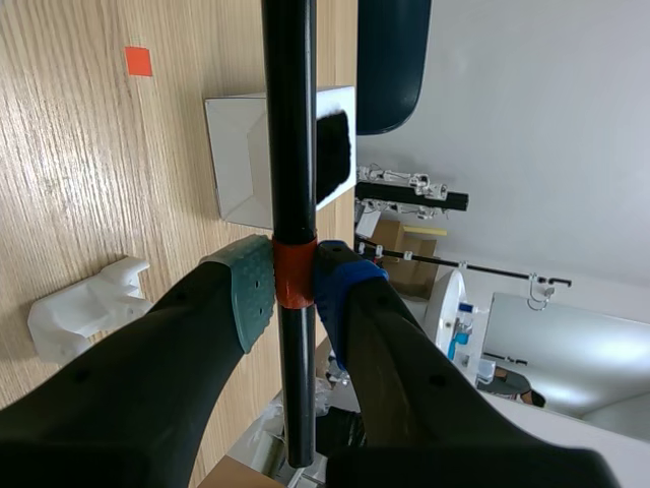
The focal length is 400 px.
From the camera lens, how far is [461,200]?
178.5cm

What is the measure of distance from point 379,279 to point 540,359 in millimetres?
3117

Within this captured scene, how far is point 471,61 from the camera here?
4.812 ft

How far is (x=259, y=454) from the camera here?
6.412 feet

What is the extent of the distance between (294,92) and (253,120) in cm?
24.3

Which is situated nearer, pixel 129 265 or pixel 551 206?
pixel 129 265

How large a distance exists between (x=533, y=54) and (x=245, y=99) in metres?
1.393

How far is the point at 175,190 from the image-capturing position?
0.333 metres

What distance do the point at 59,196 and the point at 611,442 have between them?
8.314ft

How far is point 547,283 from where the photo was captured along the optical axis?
2.117 m

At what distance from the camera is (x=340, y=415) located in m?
2.318

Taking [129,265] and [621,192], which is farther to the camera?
[621,192]

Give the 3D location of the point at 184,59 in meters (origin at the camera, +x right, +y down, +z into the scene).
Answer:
(-0.119, -0.147, 0.317)

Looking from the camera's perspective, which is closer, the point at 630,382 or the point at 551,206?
the point at 551,206

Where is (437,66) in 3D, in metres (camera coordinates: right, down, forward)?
(0.411, -0.682, 1.537)

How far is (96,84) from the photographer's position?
258 millimetres

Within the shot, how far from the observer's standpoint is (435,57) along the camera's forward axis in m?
1.509

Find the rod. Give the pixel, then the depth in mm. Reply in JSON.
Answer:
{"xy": [289, 122], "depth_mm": 104}
